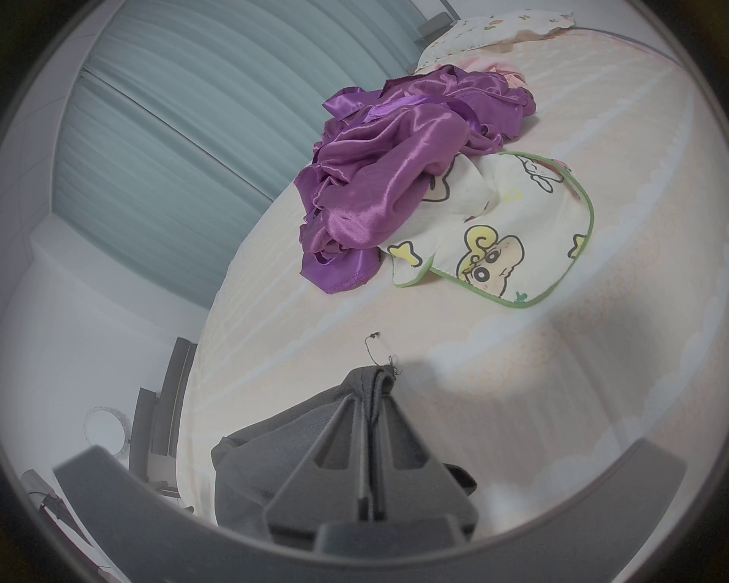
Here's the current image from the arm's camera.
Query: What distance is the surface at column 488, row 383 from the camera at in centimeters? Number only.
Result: 8.0
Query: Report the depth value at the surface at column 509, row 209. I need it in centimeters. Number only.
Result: 8.9
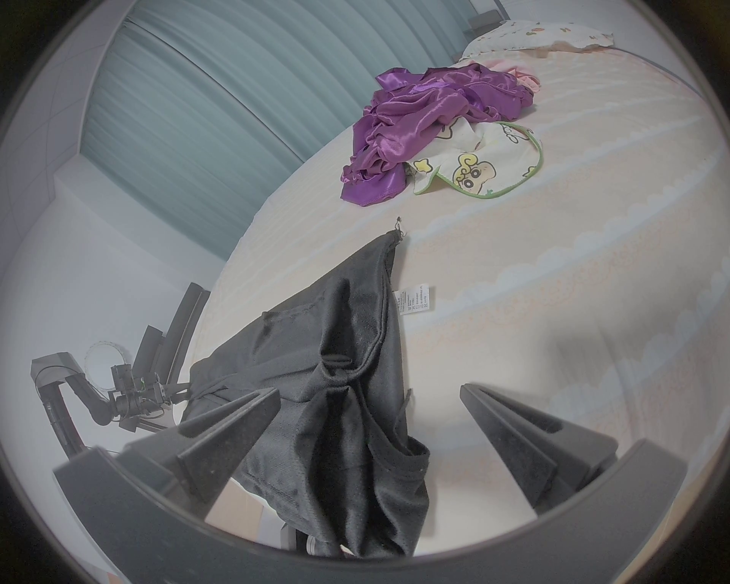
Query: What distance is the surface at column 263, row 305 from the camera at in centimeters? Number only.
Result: 31.0
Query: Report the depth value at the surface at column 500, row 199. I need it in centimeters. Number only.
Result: 13.5
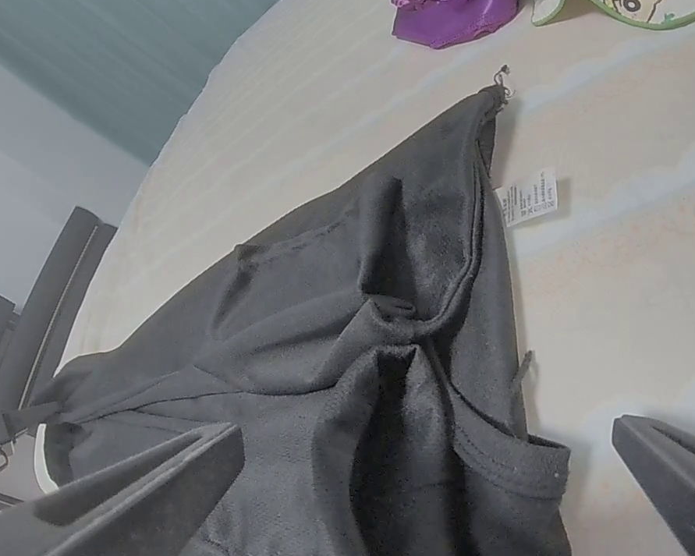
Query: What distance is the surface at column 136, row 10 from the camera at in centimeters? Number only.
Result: 151.9
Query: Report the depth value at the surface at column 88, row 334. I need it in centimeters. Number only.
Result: 64.1
